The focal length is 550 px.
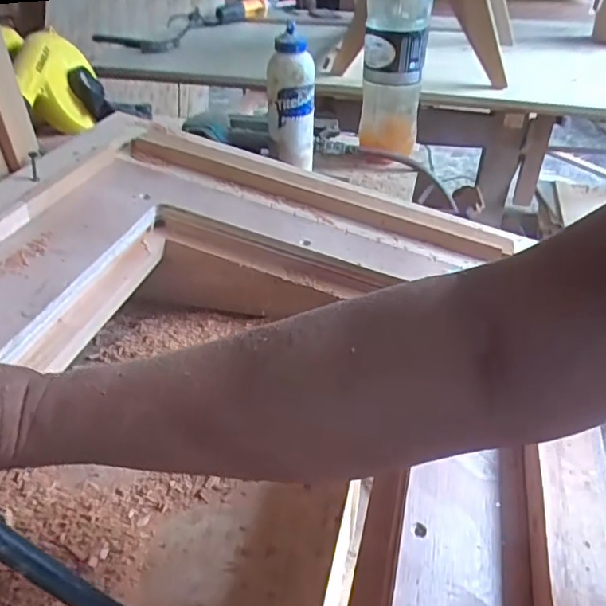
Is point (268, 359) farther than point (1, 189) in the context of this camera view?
No

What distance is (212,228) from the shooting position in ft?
1.692

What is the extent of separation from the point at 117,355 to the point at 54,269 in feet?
0.339

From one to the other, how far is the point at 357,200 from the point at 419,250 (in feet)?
0.269

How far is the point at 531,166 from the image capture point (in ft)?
6.136

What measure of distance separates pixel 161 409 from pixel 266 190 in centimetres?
33.9

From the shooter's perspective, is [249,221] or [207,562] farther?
[249,221]

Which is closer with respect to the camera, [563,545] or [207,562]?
[563,545]

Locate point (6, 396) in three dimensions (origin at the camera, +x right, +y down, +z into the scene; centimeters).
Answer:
(-14.0, 4.4, 26.0)

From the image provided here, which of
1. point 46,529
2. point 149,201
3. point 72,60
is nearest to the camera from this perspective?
point 46,529

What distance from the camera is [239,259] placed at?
0.512 m

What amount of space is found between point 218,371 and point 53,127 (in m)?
0.776

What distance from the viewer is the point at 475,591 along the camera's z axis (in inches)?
11.49

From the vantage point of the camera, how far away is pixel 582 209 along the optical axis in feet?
8.041

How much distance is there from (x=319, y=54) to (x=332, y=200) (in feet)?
3.630

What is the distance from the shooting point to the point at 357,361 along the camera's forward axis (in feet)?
0.872

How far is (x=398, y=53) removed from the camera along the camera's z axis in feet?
2.794

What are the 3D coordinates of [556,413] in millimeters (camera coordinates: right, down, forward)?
(120, 52, 262)

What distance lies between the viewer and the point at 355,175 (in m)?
0.863

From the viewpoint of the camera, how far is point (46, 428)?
0.263m

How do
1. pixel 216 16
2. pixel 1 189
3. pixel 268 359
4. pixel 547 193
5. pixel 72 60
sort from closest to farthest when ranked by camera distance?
pixel 268 359 < pixel 1 189 < pixel 72 60 < pixel 216 16 < pixel 547 193

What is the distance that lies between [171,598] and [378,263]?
317mm

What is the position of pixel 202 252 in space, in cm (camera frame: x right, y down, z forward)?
(-9.4, -4.7, 51.9)
